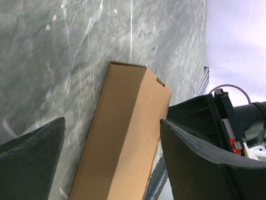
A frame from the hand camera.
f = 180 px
depth from camera for the box at (127, 137)
In millimetres, please. Answer in a sentence.
The camera is 185 mm from the box at (127, 137).

depth from camera for the surface at (138, 159)
In millimetres, please. Answer in a sentence.
The camera is 217 mm from the surface at (138, 159).

depth from camera for the surface at (187, 57)
In millimetres, please. Answer in a sentence.
The camera is 474 mm from the surface at (187, 57).

depth from camera for the surface at (253, 11)
In millimetres, please. Answer in a sentence.
The camera is 547 mm from the surface at (253, 11).

depth from camera for the surface at (128, 61)
In millimetres, please. Answer in a sentence.
The camera is 251 mm from the surface at (128, 61).

depth from camera for the surface at (46, 8)
In millimetres, please. Answer in a sentence.
The camera is 137 mm from the surface at (46, 8).

Give me the range from the camera to the surface at (149, 97). In millimetres, please. Tell me briefly.
210 mm.

Let me know the depth of the surface at (128, 135). In millimetres, please. Tell me briefly.
Around 185 mm.

